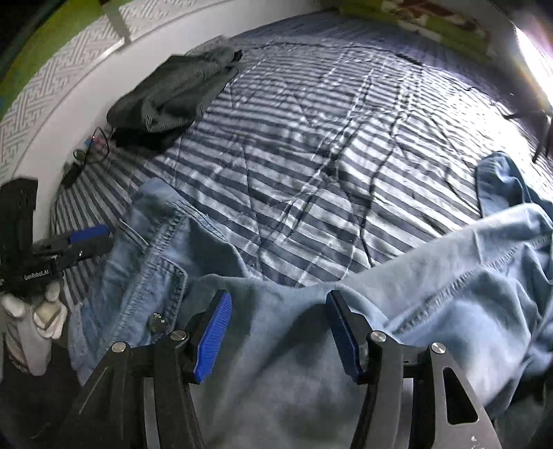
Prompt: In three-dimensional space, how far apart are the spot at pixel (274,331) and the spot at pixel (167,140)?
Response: 305 millimeters

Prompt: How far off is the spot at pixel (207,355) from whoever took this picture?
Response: 73 millimeters

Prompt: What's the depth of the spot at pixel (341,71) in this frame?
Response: 320 millimeters

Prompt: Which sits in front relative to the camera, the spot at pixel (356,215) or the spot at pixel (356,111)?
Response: the spot at pixel (356,215)

